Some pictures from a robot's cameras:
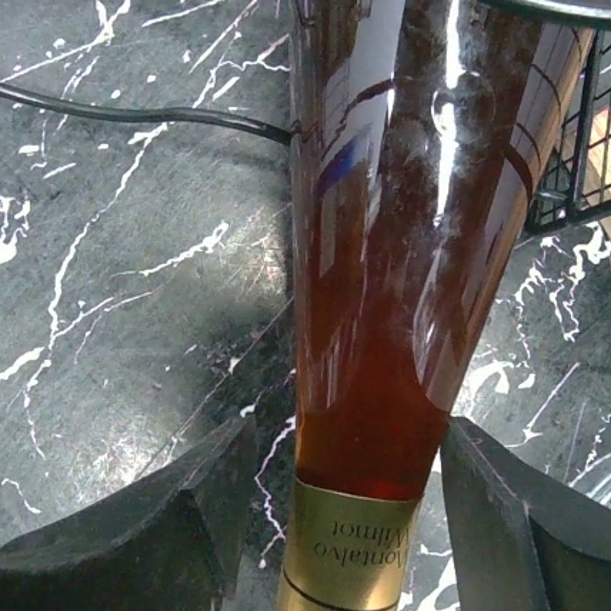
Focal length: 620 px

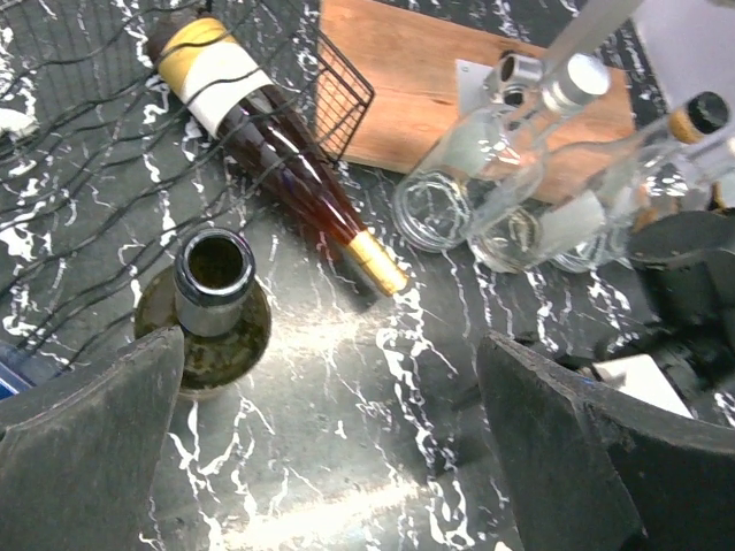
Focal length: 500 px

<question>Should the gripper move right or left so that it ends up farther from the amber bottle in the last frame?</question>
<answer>right</answer>
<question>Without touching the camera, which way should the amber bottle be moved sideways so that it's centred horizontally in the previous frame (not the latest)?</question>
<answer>left</answer>
